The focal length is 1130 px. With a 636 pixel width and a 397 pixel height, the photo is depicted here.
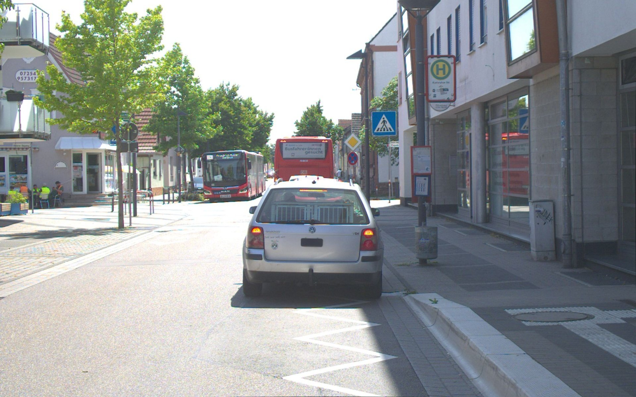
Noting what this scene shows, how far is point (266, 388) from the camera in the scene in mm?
8103

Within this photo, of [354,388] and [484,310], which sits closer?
[354,388]

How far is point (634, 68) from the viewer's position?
1684 cm

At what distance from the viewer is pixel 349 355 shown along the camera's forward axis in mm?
9547

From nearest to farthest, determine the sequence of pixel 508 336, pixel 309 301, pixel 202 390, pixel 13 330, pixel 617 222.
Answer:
pixel 202 390
pixel 508 336
pixel 13 330
pixel 309 301
pixel 617 222

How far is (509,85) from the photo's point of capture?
77.6 ft

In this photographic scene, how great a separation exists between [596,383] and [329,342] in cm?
353

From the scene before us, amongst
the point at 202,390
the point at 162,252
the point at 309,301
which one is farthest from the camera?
the point at 162,252

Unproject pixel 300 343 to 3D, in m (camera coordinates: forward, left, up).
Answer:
(10.17, 0.13, -1.33)

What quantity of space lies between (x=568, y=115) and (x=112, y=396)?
12.1 meters

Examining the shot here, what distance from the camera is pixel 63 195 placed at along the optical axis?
56.5 metres

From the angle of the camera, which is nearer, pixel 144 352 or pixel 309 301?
pixel 144 352

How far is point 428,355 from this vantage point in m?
9.58

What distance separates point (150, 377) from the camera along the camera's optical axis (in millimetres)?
8498

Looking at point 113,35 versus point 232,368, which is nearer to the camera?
point 232,368

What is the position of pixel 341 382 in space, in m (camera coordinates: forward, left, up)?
(8.28, -0.19, -1.37)

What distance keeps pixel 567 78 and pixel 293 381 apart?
11211 mm

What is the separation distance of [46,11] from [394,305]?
86.7 feet

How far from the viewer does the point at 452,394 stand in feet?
26.5

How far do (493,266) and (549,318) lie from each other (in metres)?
7.30

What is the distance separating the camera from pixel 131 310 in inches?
498

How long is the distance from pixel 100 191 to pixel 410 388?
168 feet

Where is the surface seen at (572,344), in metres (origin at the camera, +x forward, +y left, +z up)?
(8.95, -2.03, -1.18)
